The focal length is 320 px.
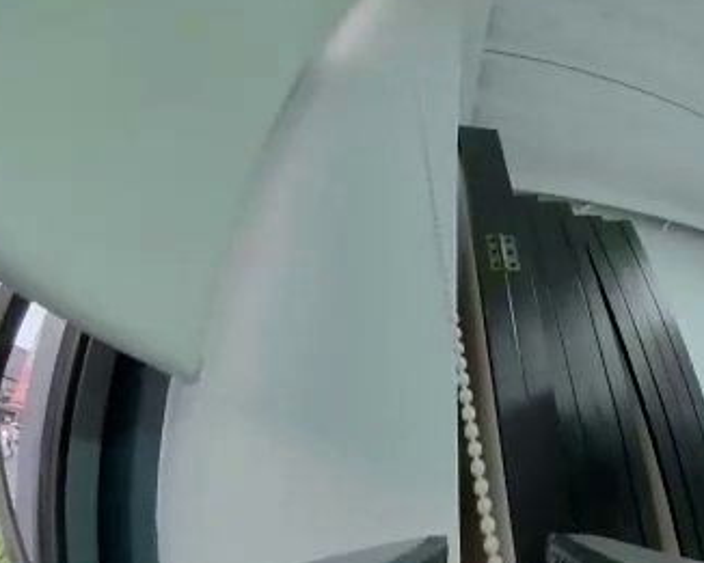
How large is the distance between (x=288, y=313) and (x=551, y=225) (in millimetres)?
443

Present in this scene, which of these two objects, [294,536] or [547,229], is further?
[547,229]

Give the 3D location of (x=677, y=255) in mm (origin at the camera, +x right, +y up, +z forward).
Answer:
(1755, 297, 1286)

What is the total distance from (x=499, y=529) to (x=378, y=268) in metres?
0.259

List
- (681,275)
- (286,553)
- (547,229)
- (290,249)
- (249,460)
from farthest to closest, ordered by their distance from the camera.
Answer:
1. (681,275)
2. (547,229)
3. (290,249)
4. (249,460)
5. (286,553)

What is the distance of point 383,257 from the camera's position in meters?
0.309

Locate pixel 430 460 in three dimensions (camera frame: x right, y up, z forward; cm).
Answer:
(5.0, -12.9, 20.9)

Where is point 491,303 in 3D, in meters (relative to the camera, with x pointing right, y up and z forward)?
(0.136, -0.017, 0.308)

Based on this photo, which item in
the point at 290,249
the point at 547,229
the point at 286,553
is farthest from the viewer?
the point at 547,229

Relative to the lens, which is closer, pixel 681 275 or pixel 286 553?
pixel 286 553

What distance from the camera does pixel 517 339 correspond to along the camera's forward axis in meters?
0.283

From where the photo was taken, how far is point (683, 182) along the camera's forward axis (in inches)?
49.60

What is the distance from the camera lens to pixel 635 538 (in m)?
0.209

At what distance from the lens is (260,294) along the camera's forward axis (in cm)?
31.3

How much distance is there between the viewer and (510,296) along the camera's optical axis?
309mm

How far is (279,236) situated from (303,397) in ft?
0.530

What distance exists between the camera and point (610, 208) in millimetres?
1463

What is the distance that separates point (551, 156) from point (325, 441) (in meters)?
1.793

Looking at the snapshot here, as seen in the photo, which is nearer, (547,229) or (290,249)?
(290,249)

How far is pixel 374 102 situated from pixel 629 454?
58.3 centimetres

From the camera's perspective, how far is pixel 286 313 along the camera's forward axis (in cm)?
29.7

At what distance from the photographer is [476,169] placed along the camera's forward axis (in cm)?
41.6

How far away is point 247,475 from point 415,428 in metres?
0.137
